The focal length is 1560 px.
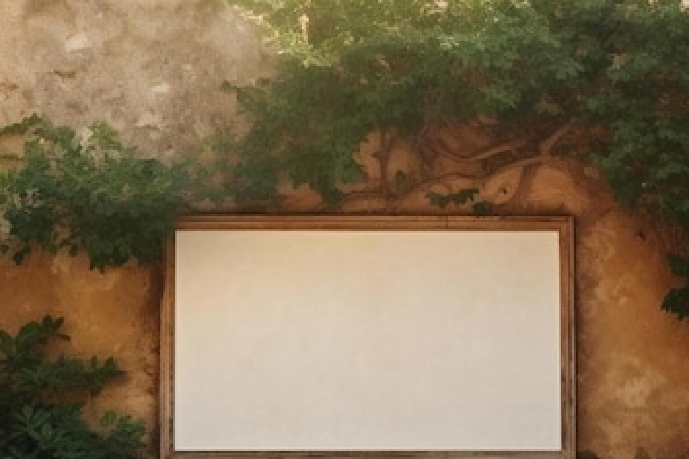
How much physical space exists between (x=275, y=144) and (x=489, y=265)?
1.30m

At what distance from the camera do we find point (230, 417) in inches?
319

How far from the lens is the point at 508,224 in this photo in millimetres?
8213

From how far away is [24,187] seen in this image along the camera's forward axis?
7871 mm

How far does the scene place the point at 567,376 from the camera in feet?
26.6

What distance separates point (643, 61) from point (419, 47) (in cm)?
108

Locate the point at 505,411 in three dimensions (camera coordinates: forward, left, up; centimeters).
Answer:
(812, -84, -95)

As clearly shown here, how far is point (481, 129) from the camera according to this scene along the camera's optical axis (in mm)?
8262

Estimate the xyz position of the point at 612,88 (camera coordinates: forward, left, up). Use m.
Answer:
(7.77, -1.33, 0.70)

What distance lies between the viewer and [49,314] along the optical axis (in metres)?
8.24

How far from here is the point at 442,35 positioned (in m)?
7.41

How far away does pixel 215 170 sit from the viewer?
8140mm

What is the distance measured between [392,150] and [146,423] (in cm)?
193

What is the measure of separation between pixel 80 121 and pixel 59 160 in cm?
42

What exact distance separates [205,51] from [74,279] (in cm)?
140

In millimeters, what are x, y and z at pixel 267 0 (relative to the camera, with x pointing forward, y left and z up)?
(7762, 380, 1132)

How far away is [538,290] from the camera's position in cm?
818

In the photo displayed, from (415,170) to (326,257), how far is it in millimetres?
670
